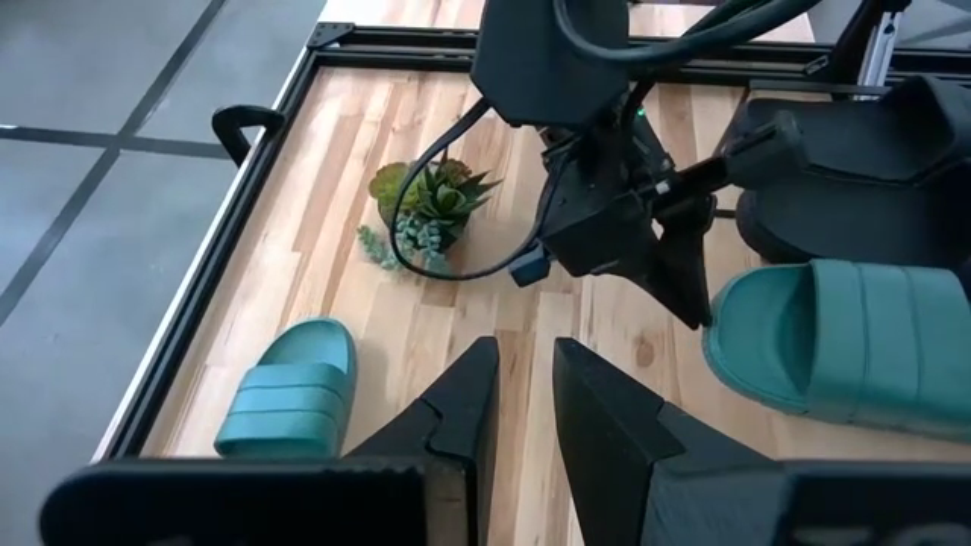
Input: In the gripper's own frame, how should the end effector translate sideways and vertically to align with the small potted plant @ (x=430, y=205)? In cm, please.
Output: left by 7.1 cm; down by 4.7 cm
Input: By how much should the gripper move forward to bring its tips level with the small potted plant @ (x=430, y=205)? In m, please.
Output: roughly 0.400 m
